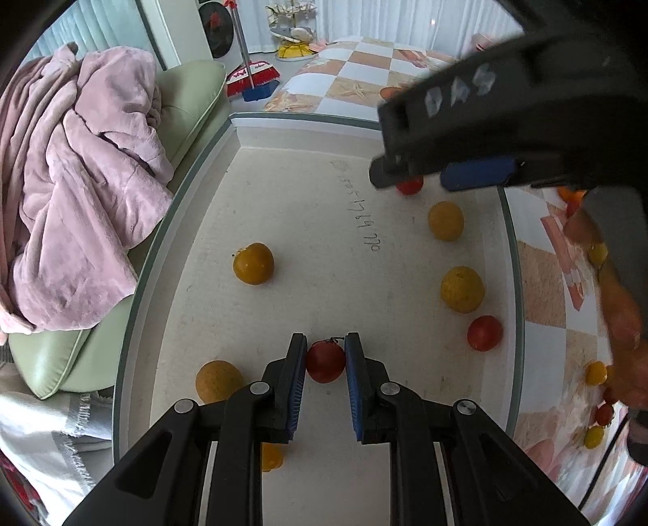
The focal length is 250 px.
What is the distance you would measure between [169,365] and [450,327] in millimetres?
172

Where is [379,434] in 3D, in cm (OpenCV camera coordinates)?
(1.7, 4.9, 6.5)

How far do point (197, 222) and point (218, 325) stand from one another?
73 millimetres

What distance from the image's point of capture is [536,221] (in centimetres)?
16.4

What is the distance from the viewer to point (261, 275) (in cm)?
12.8

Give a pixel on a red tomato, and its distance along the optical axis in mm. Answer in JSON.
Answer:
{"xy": [325, 361], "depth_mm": 111}

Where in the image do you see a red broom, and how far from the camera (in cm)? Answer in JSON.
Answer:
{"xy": [253, 75], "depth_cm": 99.2}

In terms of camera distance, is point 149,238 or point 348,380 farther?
point 149,238

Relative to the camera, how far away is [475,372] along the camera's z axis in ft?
0.404

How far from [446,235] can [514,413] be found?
0.112 m

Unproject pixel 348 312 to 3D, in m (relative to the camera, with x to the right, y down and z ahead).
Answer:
(0.012, 0.020, 0.136)

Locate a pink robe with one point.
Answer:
[77, 178]

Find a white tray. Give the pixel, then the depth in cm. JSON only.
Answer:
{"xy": [308, 126], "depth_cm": 16.0}

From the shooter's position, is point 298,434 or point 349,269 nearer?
point 298,434

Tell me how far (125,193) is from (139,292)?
1.071 feet

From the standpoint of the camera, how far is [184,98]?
424mm

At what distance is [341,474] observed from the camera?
0.104 m

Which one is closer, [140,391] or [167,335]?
[140,391]

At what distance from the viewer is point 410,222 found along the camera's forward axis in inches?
6.15

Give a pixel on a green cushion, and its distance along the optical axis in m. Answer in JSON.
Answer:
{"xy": [191, 97], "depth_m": 0.433}

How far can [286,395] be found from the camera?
0.251 feet

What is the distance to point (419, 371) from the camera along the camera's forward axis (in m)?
0.124
